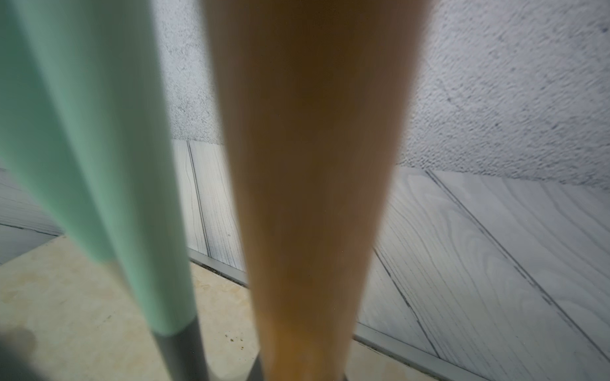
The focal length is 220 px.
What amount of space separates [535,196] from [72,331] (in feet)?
2.113

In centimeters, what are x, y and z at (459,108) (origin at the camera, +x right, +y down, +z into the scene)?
(12.6, -6.2, 19.1)

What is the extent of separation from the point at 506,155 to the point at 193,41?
1.179 ft

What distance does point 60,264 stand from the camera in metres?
0.487

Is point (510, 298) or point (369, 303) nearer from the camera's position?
point (510, 298)

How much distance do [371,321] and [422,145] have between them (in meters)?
0.246

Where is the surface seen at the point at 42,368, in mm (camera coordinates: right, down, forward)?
(-397, 249, 305)

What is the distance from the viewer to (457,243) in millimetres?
230

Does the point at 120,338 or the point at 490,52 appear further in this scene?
the point at 120,338

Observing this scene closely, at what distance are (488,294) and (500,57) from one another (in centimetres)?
20.7

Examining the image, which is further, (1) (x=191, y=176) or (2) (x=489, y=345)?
(1) (x=191, y=176)

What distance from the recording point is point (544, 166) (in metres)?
0.178

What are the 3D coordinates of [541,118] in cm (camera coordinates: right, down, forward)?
(17.1, -4.8, 16.9)

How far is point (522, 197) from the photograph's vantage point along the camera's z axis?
0.628 ft

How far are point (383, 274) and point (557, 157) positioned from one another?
190mm

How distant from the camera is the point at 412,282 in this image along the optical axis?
10.67 inches

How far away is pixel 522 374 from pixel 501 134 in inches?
10.08

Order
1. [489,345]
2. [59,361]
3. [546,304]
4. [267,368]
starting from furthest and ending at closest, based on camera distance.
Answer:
[59,361] > [489,345] > [546,304] > [267,368]

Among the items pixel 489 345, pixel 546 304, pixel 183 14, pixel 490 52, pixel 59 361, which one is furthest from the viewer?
pixel 59 361

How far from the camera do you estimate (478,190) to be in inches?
8.08

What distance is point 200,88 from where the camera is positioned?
12.54 inches

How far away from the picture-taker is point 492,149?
190 millimetres

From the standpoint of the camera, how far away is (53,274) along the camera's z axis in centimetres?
46.2
